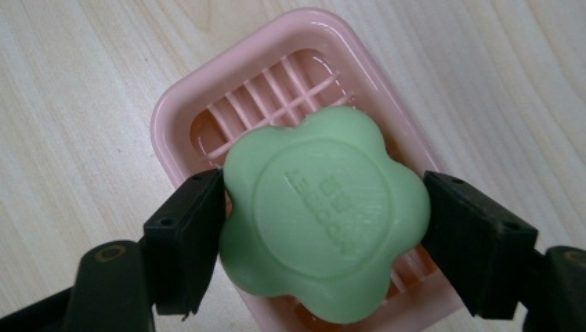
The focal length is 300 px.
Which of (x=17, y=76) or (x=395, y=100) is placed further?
(x=17, y=76)

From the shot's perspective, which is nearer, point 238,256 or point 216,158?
point 238,256

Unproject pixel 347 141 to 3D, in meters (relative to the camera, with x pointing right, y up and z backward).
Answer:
(0.014, 0.006, -0.075)

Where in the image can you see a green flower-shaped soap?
(324, 212)

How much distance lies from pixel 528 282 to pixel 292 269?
53mm

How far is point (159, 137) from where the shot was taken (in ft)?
0.360

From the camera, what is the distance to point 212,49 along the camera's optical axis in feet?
0.461

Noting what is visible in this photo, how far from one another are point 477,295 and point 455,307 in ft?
0.142

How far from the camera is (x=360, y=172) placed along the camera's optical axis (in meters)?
0.074

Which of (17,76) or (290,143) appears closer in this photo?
(290,143)

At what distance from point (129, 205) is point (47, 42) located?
8.9cm

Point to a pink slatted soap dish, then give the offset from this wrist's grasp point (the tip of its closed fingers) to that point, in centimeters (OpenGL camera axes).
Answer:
(181, 123), offset (-5.1, 2.3, -0.3)

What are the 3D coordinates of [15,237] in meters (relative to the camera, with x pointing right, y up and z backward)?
(-0.135, -0.035, -0.146)

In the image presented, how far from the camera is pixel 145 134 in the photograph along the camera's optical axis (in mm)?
143

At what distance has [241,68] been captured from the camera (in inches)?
4.42

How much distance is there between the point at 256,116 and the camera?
0.127m

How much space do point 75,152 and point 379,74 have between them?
0.144 meters

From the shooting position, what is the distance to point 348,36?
106mm

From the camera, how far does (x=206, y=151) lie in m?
0.126
